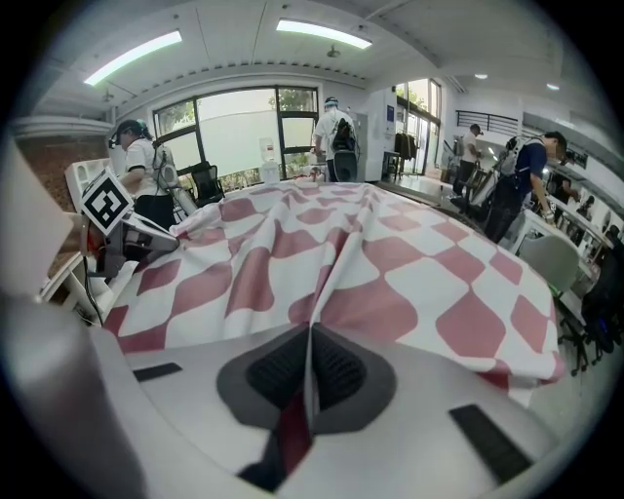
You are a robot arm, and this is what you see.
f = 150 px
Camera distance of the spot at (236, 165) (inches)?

106.1in

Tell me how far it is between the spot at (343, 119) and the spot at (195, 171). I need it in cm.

268.0cm

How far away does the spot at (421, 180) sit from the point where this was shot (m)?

3.845m

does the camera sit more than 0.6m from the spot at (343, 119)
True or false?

true

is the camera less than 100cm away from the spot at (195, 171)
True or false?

false

